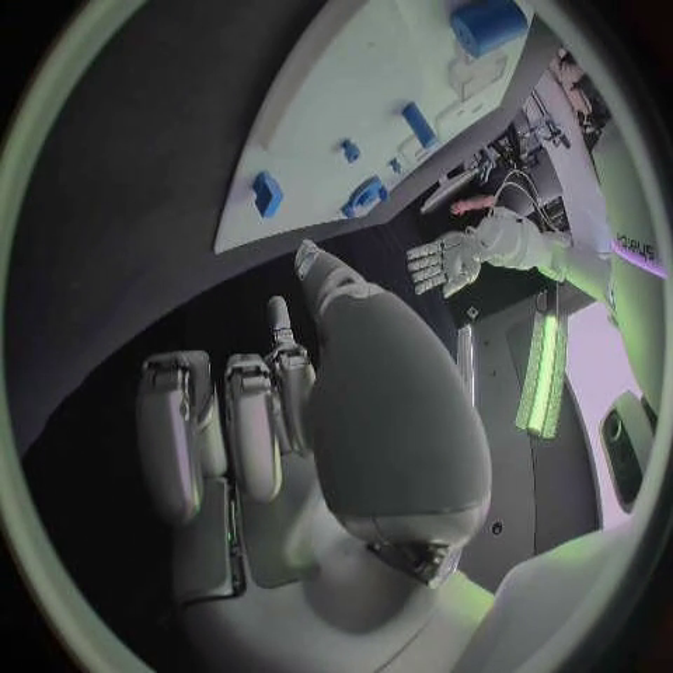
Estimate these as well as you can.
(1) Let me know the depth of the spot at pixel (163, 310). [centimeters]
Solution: From the lens, the spot at pixel (163, 310) is about 17.9cm away.
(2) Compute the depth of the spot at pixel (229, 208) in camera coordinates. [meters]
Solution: The z-distance from the camera to the spot at pixel (229, 208) is 0.137m.
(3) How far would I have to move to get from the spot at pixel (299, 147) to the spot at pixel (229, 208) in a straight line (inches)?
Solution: The spot at pixel (229, 208) lies at a distance from the spot at pixel (299, 147) of about 2.8in.
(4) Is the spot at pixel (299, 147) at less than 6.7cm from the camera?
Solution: No
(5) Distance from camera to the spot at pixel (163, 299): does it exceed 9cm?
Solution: Yes
